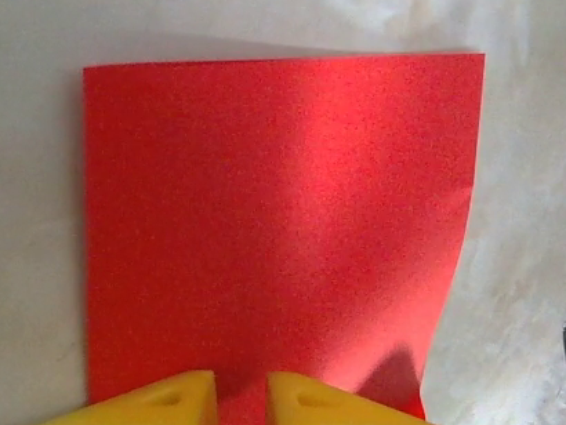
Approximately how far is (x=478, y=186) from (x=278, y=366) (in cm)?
7.6

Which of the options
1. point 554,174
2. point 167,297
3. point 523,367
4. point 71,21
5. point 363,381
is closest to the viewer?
point 71,21

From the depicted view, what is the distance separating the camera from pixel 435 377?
0.164 meters

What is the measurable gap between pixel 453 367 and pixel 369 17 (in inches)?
4.60

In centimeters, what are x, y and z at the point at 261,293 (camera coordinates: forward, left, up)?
(9.5, 0.4, -1.4)

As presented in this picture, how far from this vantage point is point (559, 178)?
7.45 inches

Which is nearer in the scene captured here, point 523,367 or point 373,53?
point 373,53

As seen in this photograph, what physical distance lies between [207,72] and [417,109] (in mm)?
54

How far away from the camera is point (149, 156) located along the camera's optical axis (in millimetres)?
71

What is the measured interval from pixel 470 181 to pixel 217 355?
0.262 ft

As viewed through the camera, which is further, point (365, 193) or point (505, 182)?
point (505, 182)

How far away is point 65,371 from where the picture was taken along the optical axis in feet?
0.236

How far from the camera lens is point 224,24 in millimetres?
74

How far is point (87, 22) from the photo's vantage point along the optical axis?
0.060 m

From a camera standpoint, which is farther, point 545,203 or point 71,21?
point 545,203

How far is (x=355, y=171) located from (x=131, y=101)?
5.0cm

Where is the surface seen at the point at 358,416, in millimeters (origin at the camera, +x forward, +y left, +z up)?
(75, -10, -27)

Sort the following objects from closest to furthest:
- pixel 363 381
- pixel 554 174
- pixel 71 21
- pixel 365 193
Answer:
pixel 71 21 → pixel 365 193 → pixel 363 381 → pixel 554 174

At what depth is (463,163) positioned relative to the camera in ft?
0.436

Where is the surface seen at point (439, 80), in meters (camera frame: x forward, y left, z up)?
(0.115, -0.032, 0.028)

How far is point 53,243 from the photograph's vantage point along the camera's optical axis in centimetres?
6.5

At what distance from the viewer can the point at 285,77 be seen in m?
0.085
